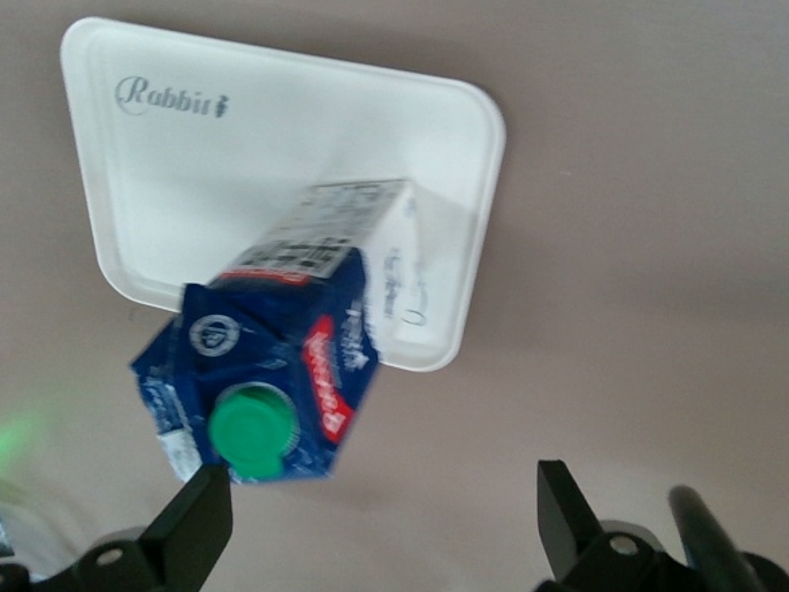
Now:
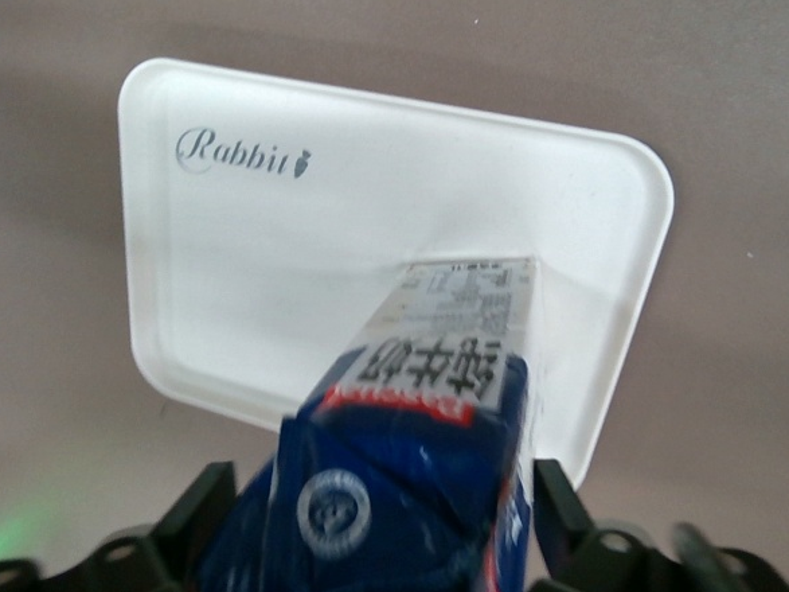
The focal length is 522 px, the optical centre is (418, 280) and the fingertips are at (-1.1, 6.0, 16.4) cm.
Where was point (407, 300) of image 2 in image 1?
[301, 214]
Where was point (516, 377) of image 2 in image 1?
[352, 259]
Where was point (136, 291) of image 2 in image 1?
[96, 216]
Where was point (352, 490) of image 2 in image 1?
[227, 322]
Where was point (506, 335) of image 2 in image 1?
[357, 234]
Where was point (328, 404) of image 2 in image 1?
[221, 278]
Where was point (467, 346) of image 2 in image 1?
[324, 242]
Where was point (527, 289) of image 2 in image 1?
[388, 202]
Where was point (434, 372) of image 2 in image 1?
[294, 258]
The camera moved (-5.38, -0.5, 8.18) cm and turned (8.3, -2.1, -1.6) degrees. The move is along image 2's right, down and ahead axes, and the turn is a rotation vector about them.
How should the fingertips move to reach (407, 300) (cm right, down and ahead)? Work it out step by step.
In image 1: (301, 214)
Lens distortion: small
Without the rotation = (301, 214) rotated by (-8.3, 2.1, 1.6) degrees = (323, 287)
Disparity in x = 323 − 407 = -84 px
Pixels from centre = 323 − 418 = -95 px
Depth = (focal length × move right − pixels from centre × move ahead) ÷ disparity = (522 × (-5.38) − (-95) × 8.18) ÷ (-84) = (-2808.36 − (-777.1)) ÷ (-84) = -2031.26 ÷ (-84) = 24.2 cm
Right of the camera = (x − centre x) × depth ÷ focal length = (407 − 418) × 24.2 ÷ 522 = -0.5 cm
Down from the camera = (y − centre y) × depth ÷ focal length = (300 − 280) × 24.2 ÷ 522 = 0.9 cm
Offset = (right, down, depth) − fingertips = (-0.5, 0.9, 24.2) − (-1.1, 6.0, 16.4) = (0.6, -5.1, 7.8) cm
Between the fingers? no
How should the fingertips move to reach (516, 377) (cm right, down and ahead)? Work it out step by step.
In image 1: (352, 259)
Lens distortion: small
Without the rotation = (352, 259) rotated by (-8.3, 2.1, 1.6) degrees = (371, 333)
Disparity in x = 371 − 516 = -145 px
Pixels from centre = 371 − 418 = -47 px
Depth = (focal length × move right − pixels from centre × move ahead) ÷ disparity = (522 × (-5.38) − (-47) × 8.18) ÷ (-145) = (-2808.36 − (-384.46)) ÷ (-145) = -2423.9 ÷ (-145) = 16.7 cm
Right of the camera = (x − centre x) × depth ÷ focal length = (516 − 418) × 16.7 ÷ 522 = 3.1 cm
Down from the camera = (y − centre y) × depth ÷ focal length = (377 − 280) × 16.7 ÷ 522 = 3.1 cm
Offset = (right, down, depth) − fingertips = (3.1, 3.1, 16.7) − (-1.1, 6.0, 16.4) = (4.2, -2.9, 0.3) cm
Between the fingers? no
